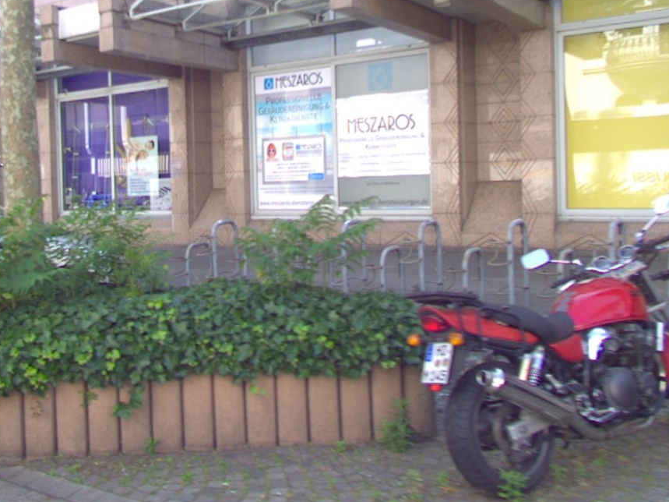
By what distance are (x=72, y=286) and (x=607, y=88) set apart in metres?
9.48

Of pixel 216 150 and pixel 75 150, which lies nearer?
pixel 216 150

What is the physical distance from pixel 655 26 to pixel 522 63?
182cm

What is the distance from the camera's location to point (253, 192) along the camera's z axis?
14.3 metres

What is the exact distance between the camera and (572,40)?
39.6 ft

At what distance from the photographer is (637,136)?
1179 centimetres

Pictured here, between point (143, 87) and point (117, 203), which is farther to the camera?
point (143, 87)

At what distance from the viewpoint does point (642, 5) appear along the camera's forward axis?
11.6m

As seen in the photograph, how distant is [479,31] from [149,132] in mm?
7200

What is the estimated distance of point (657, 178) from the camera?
11.7 meters

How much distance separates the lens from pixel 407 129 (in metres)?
12.8

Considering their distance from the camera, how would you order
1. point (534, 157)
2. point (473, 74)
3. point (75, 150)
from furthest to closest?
point (75, 150), point (473, 74), point (534, 157)

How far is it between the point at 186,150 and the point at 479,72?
5.61 meters

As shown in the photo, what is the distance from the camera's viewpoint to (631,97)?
11779 millimetres

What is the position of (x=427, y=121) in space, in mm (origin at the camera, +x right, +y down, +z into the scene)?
(1435, -2002, 12613)

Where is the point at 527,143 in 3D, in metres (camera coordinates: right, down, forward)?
(2.92, -1.62, 12.48)

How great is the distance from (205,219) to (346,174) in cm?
316

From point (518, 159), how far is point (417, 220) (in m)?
1.77

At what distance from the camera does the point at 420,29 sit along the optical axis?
10997 mm

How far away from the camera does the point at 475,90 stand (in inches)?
501

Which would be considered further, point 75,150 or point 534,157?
point 75,150

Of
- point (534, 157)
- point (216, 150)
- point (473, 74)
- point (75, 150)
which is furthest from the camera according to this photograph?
point (75, 150)

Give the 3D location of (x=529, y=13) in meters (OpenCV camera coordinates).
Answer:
(2.54, -3.06, 10.64)
